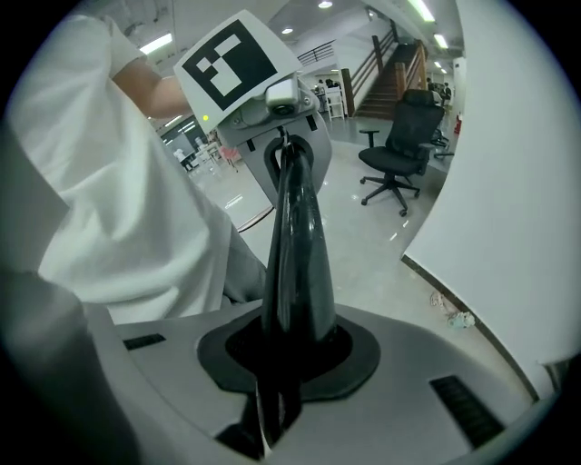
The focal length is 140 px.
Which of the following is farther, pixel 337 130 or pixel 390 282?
pixel 337 130

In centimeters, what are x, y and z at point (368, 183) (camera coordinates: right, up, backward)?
(91.5, 58.3, -149.9)

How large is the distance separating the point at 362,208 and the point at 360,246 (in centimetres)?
44.9

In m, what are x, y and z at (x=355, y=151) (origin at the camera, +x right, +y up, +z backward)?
(0.905, 1.156, -1.725)

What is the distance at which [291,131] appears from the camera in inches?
4.80

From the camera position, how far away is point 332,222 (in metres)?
1.307

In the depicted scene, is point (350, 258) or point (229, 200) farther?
point (229, 200)

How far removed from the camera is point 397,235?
3.312 feet

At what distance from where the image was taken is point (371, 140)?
1092 millimetres

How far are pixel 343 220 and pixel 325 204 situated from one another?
0.300m

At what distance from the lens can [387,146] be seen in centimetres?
116.0

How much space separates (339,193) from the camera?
1524 millimetres

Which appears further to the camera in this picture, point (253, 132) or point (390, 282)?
point (390, 282)

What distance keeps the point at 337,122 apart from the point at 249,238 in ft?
11.155

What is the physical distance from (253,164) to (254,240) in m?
1.336

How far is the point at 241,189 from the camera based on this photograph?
7.558 ft

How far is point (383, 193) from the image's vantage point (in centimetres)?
132.8

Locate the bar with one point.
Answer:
(295, 254)
